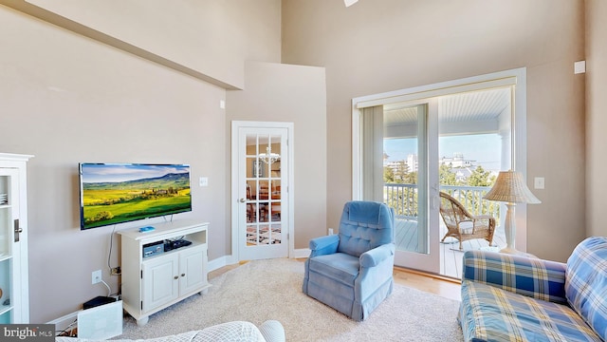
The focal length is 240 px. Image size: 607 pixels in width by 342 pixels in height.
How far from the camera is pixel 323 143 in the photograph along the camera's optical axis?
376 centimetres

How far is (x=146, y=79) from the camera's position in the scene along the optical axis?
2.56m

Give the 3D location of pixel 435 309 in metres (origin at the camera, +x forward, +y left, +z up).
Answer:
(2.26, -1.26, -1.32)

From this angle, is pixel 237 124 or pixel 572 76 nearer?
pixel 572 76

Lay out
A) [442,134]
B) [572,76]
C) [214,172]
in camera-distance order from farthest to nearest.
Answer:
[442,134] → [214,172] → [572,76]

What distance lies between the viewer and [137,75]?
8.16 ft

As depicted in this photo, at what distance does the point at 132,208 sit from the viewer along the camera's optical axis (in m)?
2.32

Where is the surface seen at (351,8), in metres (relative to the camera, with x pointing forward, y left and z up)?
(3.53, -0.71, 2.42)

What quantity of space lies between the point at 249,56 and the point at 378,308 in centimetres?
374

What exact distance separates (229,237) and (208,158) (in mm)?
1192

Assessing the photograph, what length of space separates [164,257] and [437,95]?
347cm

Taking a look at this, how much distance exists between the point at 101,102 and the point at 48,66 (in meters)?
0.40

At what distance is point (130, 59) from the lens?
7.98 feet

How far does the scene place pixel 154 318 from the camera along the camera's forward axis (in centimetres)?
214

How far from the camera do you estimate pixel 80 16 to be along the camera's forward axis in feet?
6.45

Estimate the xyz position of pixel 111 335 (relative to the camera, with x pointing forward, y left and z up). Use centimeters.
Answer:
(190, 154, -132)

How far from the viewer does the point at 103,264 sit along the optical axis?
223 centimetres

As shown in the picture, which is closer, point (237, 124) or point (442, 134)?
point (237, 124)

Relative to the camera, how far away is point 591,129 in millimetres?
2078

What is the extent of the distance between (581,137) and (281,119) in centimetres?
327

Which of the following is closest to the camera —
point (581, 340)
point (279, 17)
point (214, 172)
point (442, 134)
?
point (581, 340)

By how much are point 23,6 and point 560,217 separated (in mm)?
4849

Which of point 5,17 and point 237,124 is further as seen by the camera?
point 237,124
